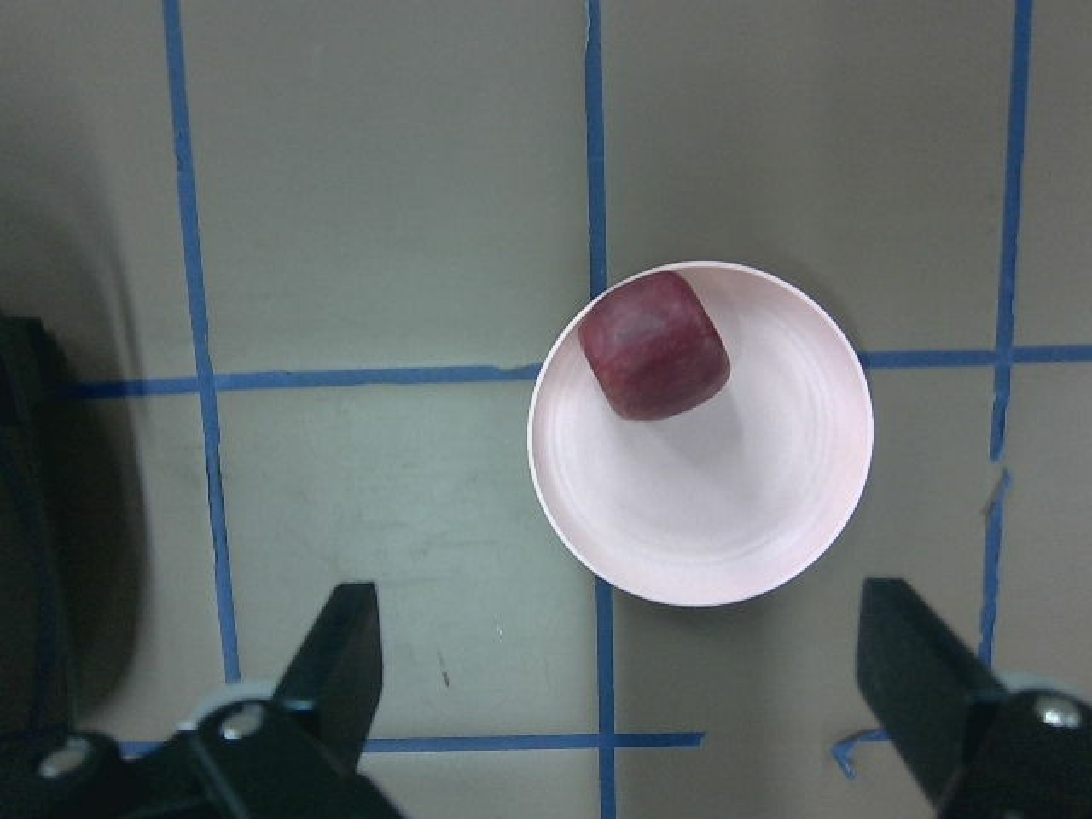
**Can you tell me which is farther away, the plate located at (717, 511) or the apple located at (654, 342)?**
the plate

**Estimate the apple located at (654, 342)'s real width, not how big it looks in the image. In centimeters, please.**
6.5 centimeters

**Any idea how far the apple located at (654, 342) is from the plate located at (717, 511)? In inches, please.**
5.4 inches

